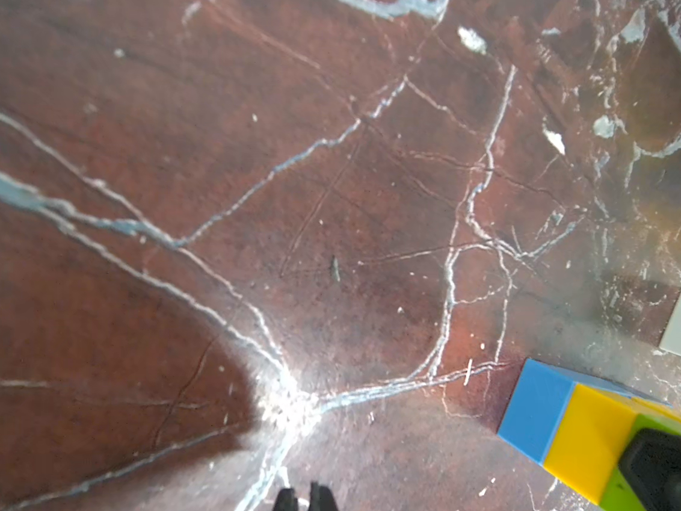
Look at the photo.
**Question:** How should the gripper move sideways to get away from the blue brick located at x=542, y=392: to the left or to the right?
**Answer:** left

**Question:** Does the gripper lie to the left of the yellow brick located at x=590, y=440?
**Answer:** yes

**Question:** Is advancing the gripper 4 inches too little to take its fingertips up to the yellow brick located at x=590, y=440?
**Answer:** no

